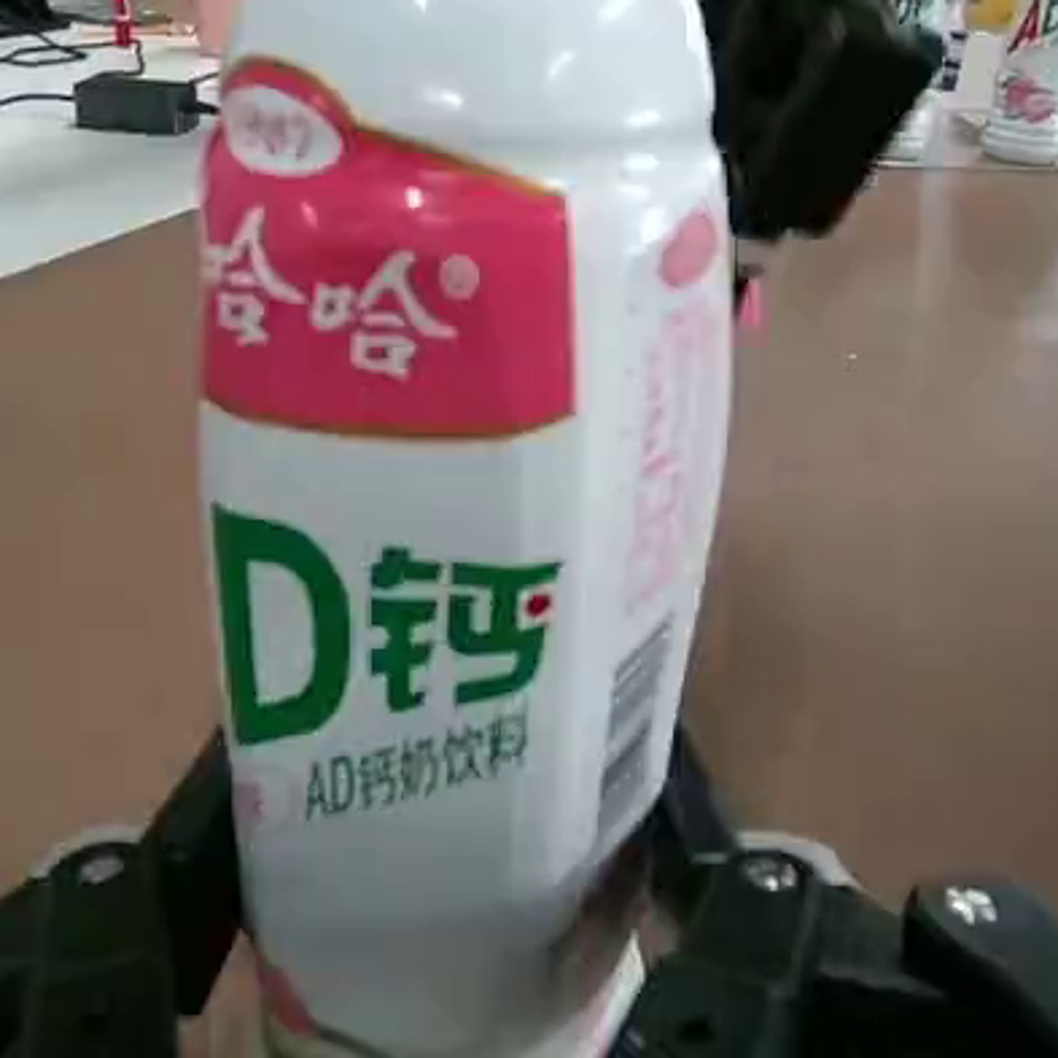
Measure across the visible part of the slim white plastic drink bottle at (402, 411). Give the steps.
True size ≈ 4.9 cm
Edges: (203, 411), (725, 411)
Size in pixels = 725 − 203 = 522 px
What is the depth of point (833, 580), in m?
0.309
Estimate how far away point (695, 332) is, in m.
0.093
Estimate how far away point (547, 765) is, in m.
0.101
